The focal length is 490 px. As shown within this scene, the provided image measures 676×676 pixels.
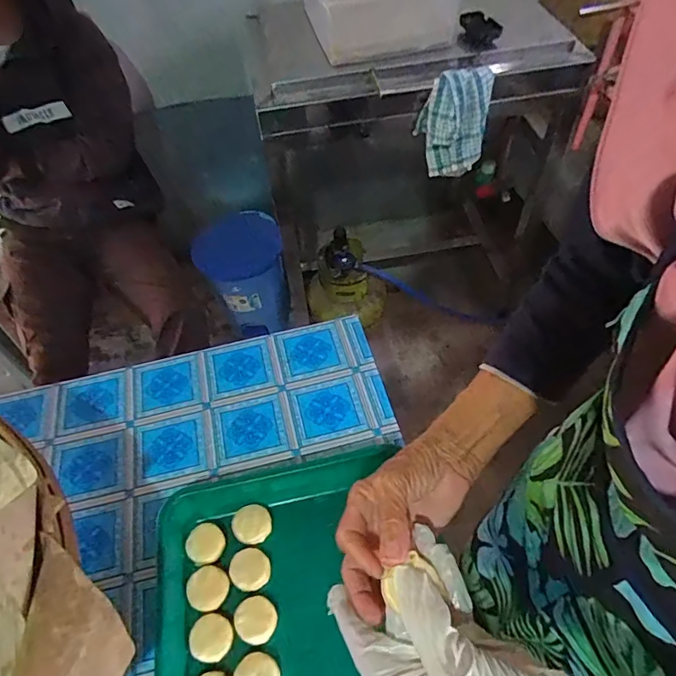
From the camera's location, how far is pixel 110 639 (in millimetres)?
345

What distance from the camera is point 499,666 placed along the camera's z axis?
0.280 m

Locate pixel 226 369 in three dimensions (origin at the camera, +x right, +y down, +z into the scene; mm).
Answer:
(-151, 43, 656)

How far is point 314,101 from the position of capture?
1013 millimetres

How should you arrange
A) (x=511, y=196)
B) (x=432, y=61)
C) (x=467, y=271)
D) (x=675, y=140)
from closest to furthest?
(x=675, y=140) < (x=432, y=61) < (x=511, y=196) < (x=467, y=271)

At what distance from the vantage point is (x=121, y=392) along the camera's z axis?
2.137 ft

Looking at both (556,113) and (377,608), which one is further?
(556,113)

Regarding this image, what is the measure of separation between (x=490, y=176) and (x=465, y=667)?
5.611ft

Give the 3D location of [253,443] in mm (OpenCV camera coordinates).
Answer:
(-103, 129, 585)

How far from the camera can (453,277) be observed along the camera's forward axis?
5.273ft

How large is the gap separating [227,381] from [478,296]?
3.688 feet

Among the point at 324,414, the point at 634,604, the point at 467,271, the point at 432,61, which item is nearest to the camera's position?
the point at 634,604

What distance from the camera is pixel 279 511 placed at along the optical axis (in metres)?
0.522

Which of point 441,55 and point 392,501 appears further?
point 441,55

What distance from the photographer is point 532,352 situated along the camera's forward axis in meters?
0.409

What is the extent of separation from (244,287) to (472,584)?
991mm

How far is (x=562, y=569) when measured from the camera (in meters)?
0.437

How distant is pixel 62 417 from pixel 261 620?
37.4 cm

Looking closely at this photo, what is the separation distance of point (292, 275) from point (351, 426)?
1.533 metres

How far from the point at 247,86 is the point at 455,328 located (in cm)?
101.7

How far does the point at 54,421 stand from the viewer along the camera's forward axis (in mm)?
622

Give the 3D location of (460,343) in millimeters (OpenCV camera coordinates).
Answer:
(378, 18, 1527)
